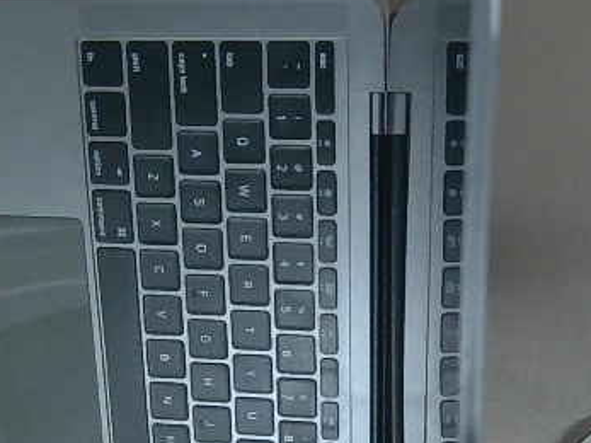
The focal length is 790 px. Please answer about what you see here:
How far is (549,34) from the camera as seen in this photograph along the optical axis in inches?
13.57

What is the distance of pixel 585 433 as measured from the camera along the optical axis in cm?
37.2

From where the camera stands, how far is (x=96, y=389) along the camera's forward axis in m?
0.35

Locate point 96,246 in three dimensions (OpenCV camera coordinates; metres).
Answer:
(-0.082, 0.011, 0.341)

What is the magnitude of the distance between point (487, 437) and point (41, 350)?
20.8cm

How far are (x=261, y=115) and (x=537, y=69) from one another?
0.12m

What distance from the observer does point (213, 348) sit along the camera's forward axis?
34.3 centimetres

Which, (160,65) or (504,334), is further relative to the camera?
(504,334)

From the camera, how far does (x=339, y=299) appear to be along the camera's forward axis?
338 millimetres

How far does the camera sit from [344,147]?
329 mm

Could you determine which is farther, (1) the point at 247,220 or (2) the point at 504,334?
(2) the point at 504,334

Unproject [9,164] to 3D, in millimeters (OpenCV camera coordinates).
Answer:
(-116, -23, 342)

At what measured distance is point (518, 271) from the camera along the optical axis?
0.36 metres

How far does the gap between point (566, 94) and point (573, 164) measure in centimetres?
3.1

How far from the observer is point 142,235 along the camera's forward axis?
33.8 cm

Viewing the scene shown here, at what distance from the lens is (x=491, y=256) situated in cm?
35.6

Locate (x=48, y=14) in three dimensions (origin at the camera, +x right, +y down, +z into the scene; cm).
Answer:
(-9.7, -8.2, 33.8)

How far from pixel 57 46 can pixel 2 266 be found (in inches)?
3.68

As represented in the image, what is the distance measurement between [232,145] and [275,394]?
10.9cm

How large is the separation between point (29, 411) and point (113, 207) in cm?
10.1
